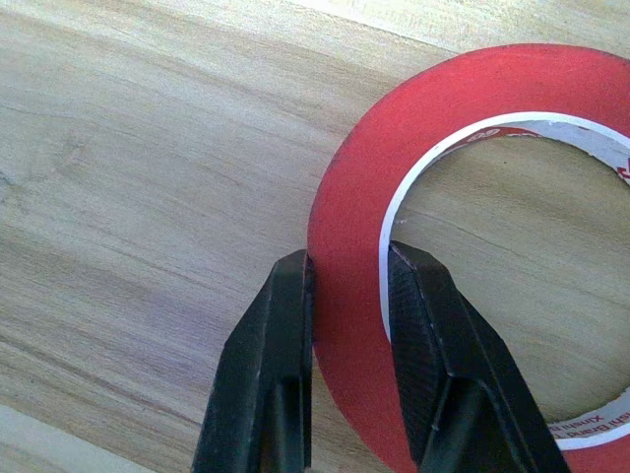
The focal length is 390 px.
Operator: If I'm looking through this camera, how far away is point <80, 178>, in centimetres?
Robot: The camera is 11.6 centimetres from point <80, 178>.
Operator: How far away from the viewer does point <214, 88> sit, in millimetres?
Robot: It's roughly 116 millimetres from the lens.
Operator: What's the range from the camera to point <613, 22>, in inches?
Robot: 4.4 inches or so.
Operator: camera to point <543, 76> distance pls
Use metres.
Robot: I'd say 0.093 metres.
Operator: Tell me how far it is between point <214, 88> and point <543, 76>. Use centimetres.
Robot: Roughly 8.9 centimetres in a straight line.
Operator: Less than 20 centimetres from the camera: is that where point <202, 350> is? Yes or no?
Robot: yes
